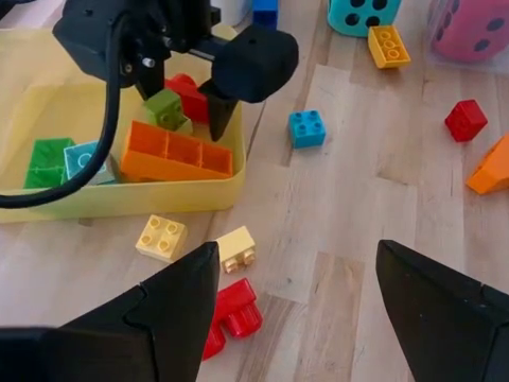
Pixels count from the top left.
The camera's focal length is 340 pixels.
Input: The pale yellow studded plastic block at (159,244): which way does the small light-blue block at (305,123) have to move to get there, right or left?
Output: left
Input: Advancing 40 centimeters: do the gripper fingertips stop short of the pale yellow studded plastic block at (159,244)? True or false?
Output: False
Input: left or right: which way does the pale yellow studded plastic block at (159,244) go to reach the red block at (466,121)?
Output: right
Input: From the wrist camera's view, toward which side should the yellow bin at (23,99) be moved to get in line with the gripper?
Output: right
